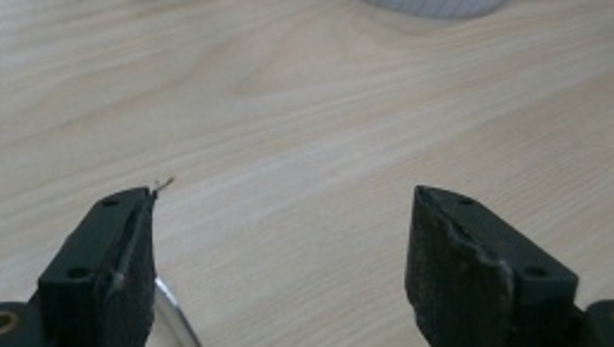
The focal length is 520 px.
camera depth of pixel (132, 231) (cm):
8.2
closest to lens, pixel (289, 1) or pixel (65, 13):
pixel (65, 13)
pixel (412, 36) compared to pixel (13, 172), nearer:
pixel (13, 172)
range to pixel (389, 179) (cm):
21.1
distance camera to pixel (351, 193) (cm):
20.1
